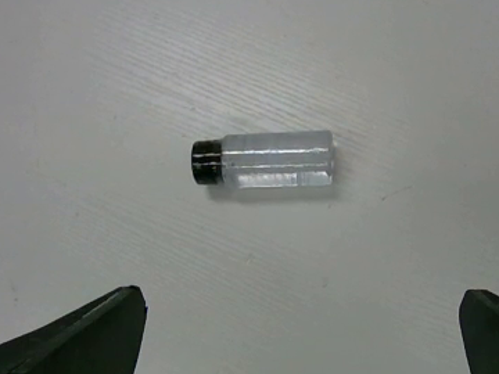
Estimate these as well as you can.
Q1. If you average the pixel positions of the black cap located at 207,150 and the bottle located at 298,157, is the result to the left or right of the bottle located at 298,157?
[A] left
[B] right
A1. [A]

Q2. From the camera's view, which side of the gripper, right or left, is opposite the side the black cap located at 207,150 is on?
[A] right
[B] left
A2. [A]

